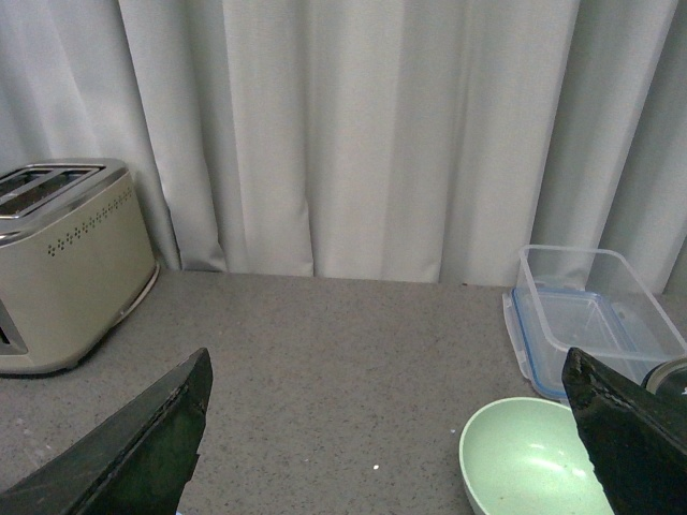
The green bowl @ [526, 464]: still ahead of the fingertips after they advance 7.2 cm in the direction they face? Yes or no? yes
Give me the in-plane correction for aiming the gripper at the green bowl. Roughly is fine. right 15 cm; down 27 cm
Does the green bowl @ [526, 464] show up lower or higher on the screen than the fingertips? lower
